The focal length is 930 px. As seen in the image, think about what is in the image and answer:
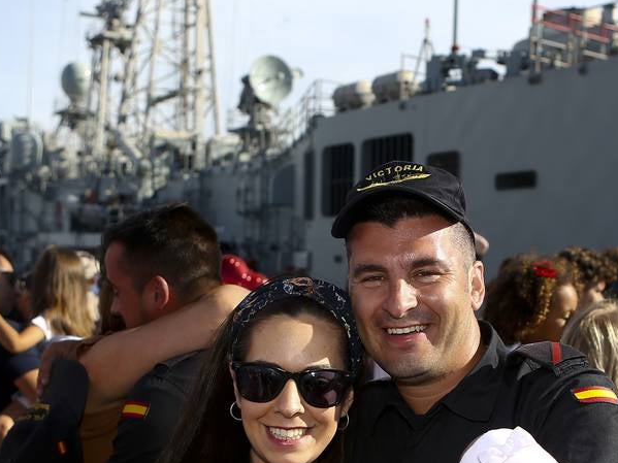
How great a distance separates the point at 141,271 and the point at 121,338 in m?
0.28

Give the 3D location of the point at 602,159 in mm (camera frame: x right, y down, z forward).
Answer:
(5105, -1276, 15769)

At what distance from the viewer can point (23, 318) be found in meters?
6.26

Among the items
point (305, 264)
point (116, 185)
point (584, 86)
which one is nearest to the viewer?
point (584, 86)

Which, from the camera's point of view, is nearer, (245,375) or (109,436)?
(245,375)

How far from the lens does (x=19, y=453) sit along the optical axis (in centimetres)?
289

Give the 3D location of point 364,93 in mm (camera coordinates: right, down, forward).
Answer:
(1370, -3309, 22540)

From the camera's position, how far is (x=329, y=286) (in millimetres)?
2028

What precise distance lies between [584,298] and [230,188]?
23958 mm

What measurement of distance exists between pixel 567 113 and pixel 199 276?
14400 mm

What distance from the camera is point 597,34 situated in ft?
57.2

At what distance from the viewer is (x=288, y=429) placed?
1890mm

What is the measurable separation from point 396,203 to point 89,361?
4.85 feet

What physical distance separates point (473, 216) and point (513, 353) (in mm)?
16570

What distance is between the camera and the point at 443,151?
63.7 ft

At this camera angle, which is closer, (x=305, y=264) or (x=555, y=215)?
(x=555, y=215)

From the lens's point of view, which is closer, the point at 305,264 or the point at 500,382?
the point at 500,382

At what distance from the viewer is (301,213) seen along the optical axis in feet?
80.2

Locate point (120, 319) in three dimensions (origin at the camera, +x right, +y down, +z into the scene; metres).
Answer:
(-0.70, 0.33, 3.59)

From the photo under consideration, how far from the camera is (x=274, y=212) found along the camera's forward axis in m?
26.6

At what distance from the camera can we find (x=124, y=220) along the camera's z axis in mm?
3349

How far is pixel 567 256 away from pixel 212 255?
9.43 ft

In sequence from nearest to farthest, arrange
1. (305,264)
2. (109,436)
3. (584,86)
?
(109,436) < (584,86) < (305,264)
